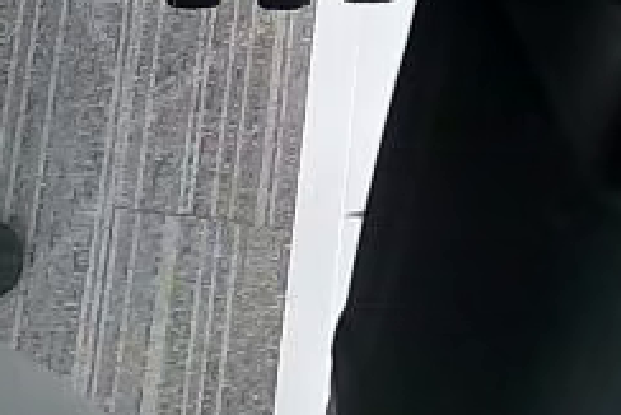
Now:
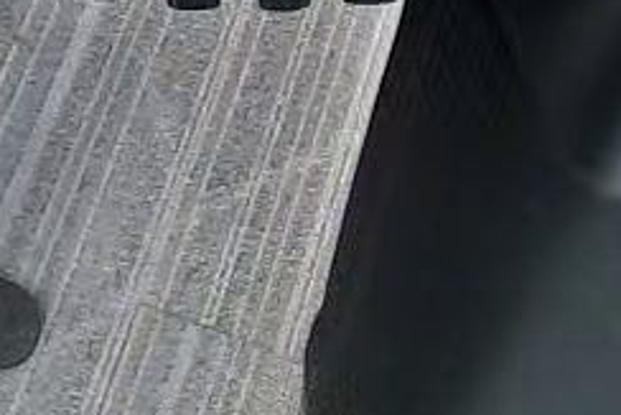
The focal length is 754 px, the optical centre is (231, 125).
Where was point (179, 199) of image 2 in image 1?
[131, 99]
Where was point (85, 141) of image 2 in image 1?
[21, 60]
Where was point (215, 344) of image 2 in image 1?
[196, 230]
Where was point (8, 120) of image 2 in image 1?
out of view
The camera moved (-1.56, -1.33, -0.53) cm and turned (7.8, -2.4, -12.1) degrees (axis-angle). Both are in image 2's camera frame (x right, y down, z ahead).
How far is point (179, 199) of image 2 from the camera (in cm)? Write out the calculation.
Match in image 1: (131, 99)
Lens distortion: small
With the camera's turn undone = (131, 99) rotated by (-7.8, 2.4, 12.1) degrees = (159, 184)
Parallax in x = 159 - 179 = -20 px
Pixels from centre = 159 - 231 = -72 px
Depth = (focal length * move right - pixels from centre * move ahead) / parallax = (754 * (-1.56) - (-72) * (-0.53)) / (-20) = (-1176.24 - 38.16) / (-20) = -1214.4 / (-20) = 60.7 cm
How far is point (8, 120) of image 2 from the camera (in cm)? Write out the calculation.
Match in image 1: out of view, so can't triangulate
Estimated depth ≈ 57.9 cm
